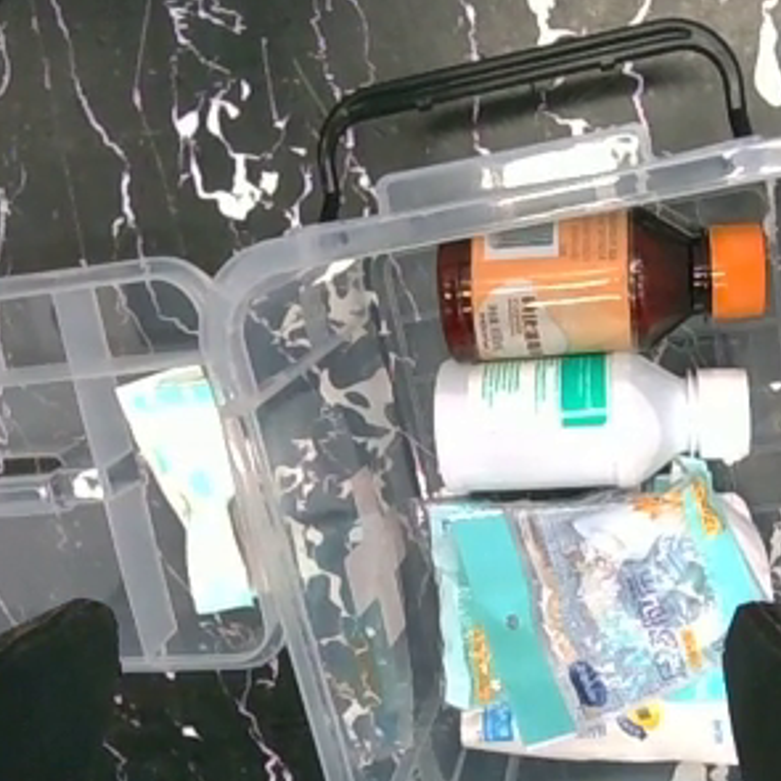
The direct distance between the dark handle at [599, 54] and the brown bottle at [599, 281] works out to 0.07m.
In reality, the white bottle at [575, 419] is 0.04m wide.
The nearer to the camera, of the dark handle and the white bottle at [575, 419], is the dark handle.
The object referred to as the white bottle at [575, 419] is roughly 0.10m long.
